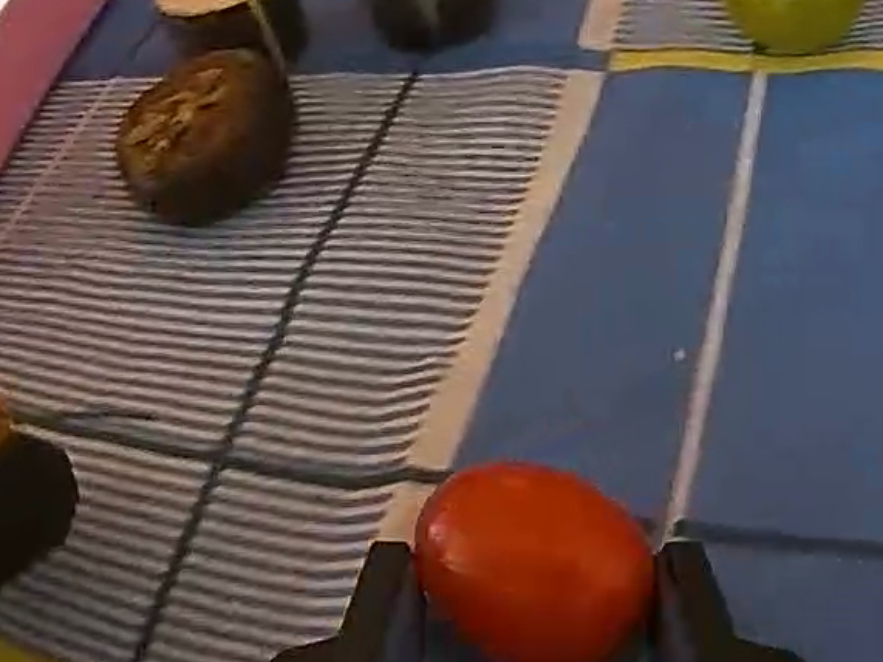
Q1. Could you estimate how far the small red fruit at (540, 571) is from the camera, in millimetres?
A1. 108 millimetres

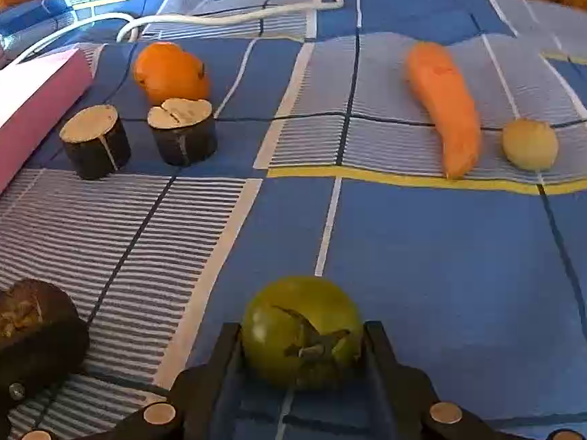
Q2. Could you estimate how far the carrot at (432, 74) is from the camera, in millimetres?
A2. 203 millimetres

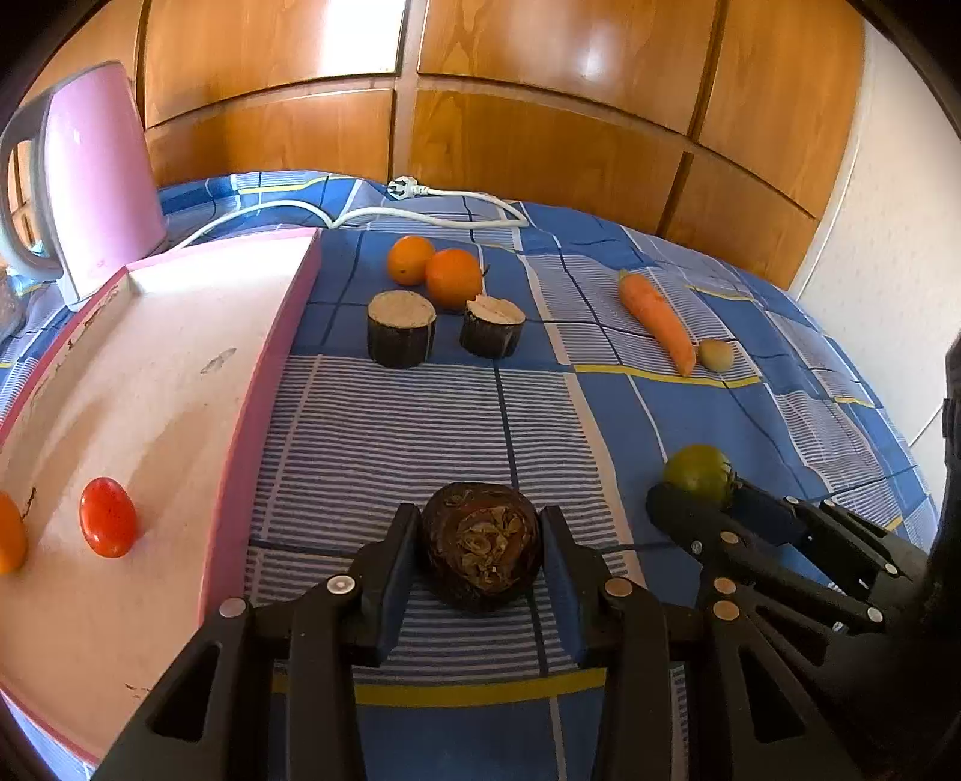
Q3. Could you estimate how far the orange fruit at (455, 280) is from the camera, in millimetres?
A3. 206 millimetres

